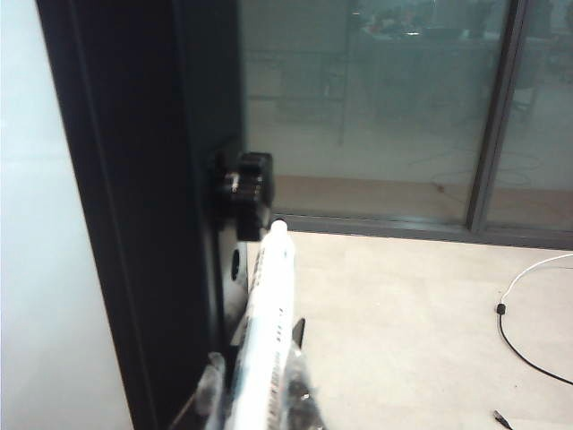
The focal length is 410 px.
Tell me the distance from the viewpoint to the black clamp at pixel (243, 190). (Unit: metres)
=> 0.09 metres
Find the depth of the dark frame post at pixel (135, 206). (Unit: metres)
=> 0.09 metres
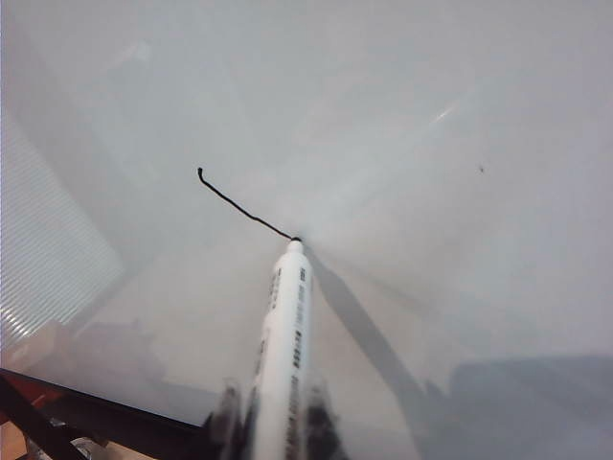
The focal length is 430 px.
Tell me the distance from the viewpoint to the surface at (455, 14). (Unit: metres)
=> 0.11 metres
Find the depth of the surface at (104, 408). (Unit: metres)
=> 0.51 metres
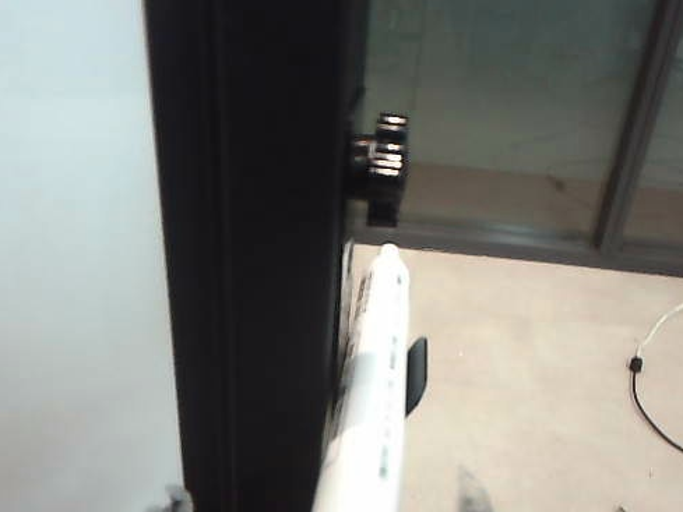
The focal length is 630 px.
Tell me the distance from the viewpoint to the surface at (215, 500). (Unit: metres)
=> 0.16 metres
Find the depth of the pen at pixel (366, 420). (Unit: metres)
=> 0.12 metres
